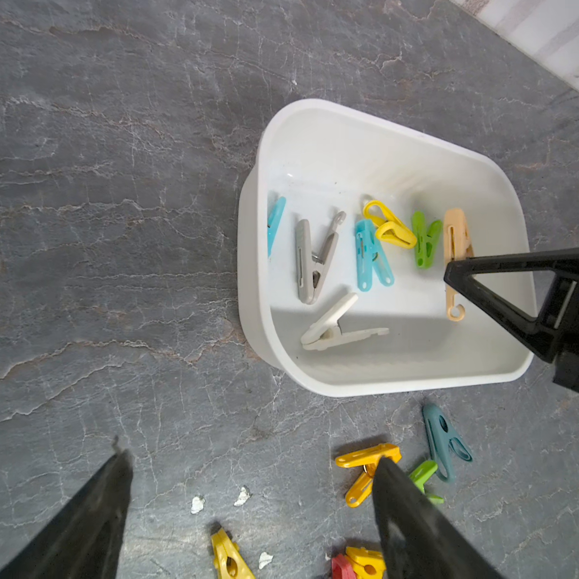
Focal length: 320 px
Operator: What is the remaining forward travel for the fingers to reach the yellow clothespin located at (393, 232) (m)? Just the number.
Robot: 0.195
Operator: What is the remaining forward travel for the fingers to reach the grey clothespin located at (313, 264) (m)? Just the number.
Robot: 0.156
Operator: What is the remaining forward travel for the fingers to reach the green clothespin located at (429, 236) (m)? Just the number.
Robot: 0.230
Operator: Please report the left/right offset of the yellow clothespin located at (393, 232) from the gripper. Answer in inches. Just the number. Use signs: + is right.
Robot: 4.7
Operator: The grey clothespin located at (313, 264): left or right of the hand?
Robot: right
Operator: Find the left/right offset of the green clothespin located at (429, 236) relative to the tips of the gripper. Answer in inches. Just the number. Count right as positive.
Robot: 6.7
